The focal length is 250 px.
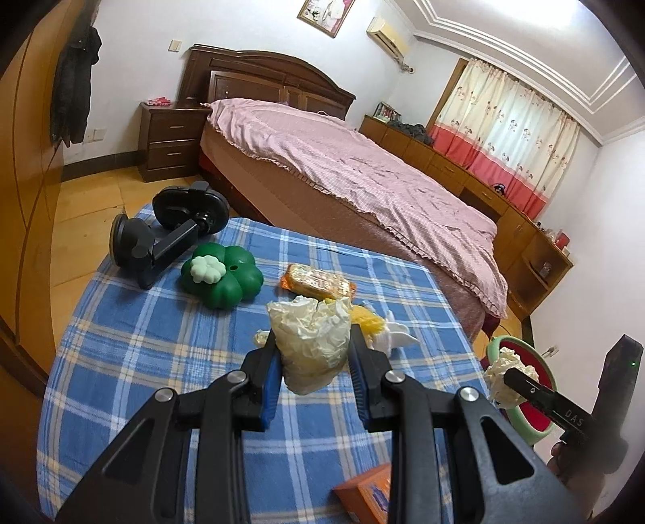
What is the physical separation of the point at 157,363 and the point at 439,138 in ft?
11.727

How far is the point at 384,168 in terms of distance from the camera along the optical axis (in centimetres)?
155.9

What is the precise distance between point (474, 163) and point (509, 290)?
173.5cm

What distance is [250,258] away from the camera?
0.297 metres

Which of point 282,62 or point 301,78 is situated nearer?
point 282,62

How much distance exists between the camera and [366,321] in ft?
0.821

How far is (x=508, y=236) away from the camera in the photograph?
2262mm

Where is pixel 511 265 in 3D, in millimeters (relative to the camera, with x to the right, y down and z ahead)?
(2137, -20, 2157)

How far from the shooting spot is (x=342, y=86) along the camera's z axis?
7.875 ft

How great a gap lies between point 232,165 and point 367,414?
1439 mm

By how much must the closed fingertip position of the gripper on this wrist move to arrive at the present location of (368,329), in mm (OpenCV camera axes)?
(52, 32, 124)

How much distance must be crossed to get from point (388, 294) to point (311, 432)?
25.4 cm

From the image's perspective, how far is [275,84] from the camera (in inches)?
69.23

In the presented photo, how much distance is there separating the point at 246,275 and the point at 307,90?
256.8cm

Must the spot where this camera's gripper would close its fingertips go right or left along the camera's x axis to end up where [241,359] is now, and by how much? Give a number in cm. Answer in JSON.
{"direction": "left", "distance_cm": 7.5}

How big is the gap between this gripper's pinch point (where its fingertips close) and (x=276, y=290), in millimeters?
184

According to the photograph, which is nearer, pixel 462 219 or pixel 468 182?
pixel 462 219

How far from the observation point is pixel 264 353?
92mm

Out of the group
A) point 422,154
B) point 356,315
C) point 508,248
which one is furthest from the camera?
point 422,154

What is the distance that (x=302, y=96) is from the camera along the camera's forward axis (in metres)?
2.037

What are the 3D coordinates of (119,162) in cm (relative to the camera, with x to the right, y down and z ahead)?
(-149.2, -78.2, 127.7)

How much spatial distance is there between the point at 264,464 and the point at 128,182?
180.3cm

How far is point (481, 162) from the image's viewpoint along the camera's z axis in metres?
2.542

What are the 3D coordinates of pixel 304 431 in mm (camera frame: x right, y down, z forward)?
(-14, 147, 185)

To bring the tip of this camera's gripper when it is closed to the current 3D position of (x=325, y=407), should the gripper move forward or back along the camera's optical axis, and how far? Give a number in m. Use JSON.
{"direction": "forward", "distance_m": 0.081}

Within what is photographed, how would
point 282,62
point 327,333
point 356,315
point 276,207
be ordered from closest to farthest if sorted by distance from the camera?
point 327,333 → point 356,315 → point 276,207 → point 282,62

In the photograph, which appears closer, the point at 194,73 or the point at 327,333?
the point at 327,333
